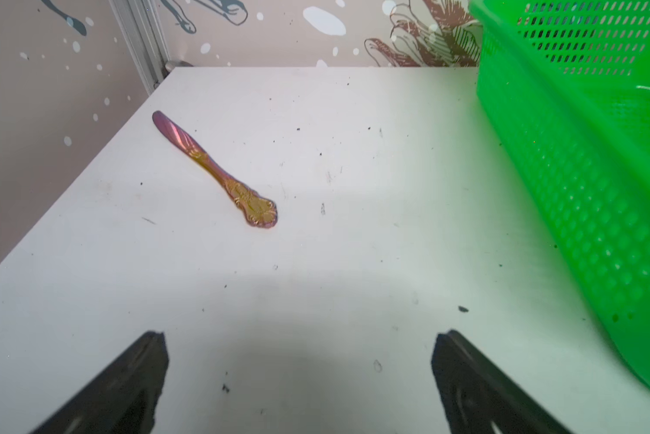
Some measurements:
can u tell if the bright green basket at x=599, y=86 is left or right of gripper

The answer is right.

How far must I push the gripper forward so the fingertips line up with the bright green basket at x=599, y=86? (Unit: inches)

Approximately 10.9 in.

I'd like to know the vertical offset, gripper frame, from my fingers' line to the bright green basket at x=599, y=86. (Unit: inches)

You need 1.0 in up.

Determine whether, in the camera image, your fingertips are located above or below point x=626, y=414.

In the camera image, the fingertips are above point x=626, y=414.

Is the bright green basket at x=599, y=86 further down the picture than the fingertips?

No.

